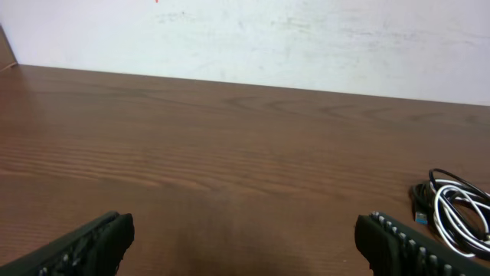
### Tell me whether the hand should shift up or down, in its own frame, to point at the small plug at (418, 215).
Move down.

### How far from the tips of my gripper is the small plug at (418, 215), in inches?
Around 11.8 inches, I'd say.

